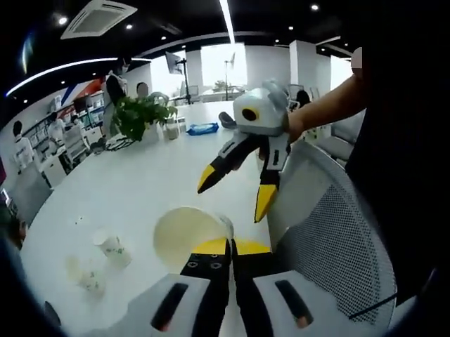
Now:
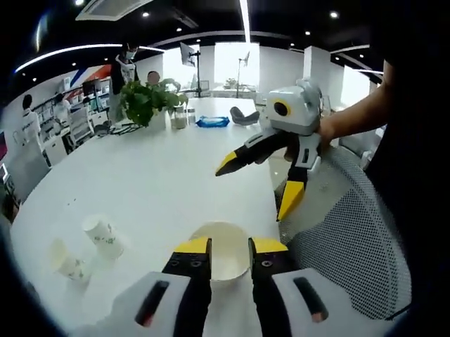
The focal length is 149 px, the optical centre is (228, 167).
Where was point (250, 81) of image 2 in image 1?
[239, 82]
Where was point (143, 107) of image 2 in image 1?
[135, 123]
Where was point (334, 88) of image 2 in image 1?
[322, 80]
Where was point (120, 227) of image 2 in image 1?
[126, 238]
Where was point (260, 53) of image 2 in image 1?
[246, 53]
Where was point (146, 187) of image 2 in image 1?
[146, 199]
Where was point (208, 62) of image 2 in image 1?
[195, 67]
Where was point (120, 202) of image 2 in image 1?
[124, 215]
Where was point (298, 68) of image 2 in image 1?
[285, 63]
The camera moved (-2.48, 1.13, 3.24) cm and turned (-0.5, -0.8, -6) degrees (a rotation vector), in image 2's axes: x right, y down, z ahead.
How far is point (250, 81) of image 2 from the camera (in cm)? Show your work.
Match in image 1: (239, 82)
Lens distortion: too large to triangulate
Depth by eye: about 473.1 cm
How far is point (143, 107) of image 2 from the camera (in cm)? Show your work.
Match in image 1: (135, 123)
Lens distortion: too large to triangulate
Depth by eye: about 59.2 cm
